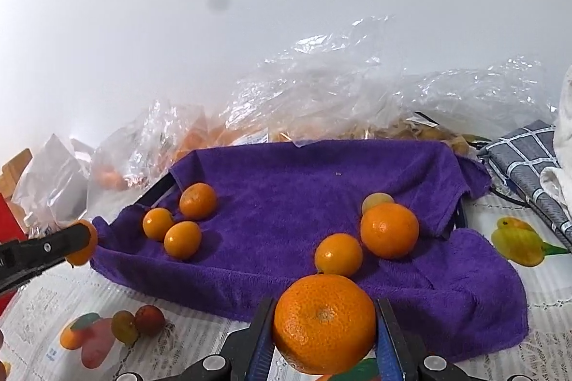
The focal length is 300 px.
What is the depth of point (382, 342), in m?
0.095
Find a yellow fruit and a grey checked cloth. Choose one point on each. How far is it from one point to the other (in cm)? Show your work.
Yellow fruit: pixel (338, 254), depth ≈ 19.3 cm
Grey checked cloth: pixel (526, 153), depth ≈ 24.9 cm
Gap in the image plane ≈ 22.1 cm
Depth gap = 24.9 − 19.3 = 5.6 cm
Straight-line distance = √(gap in the image plane² + depth gap²) = √(22.1² + 5.6²) = 22.8 cm
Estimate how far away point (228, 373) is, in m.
0.072
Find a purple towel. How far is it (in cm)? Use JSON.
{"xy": [285, 197], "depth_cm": 30.4}
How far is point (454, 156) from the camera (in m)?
0.265
